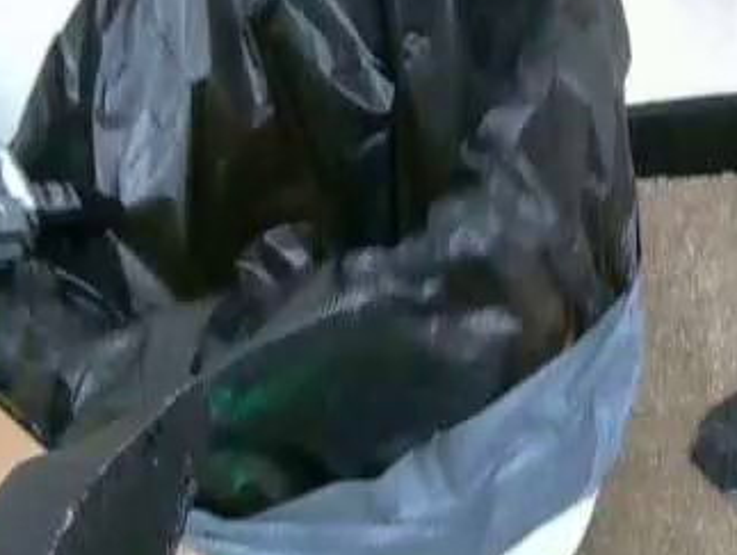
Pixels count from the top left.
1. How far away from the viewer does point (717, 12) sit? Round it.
50 cm
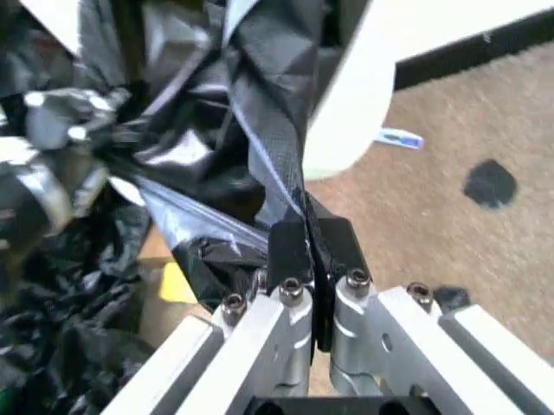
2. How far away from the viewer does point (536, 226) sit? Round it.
39 cm
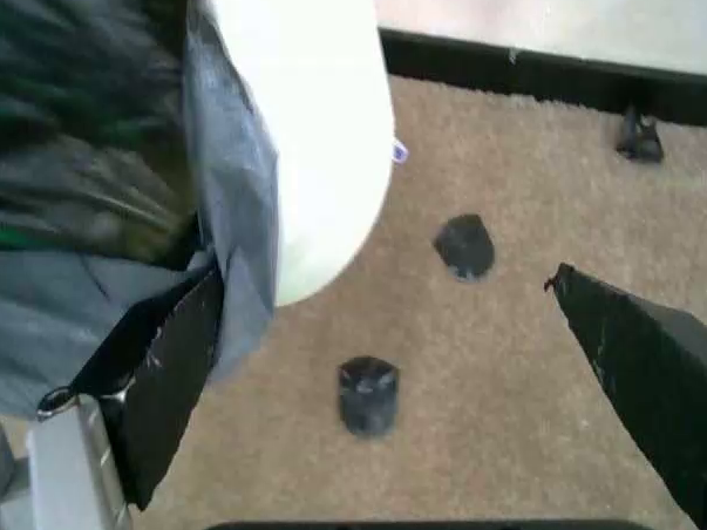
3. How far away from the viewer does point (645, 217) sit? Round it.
43 cm
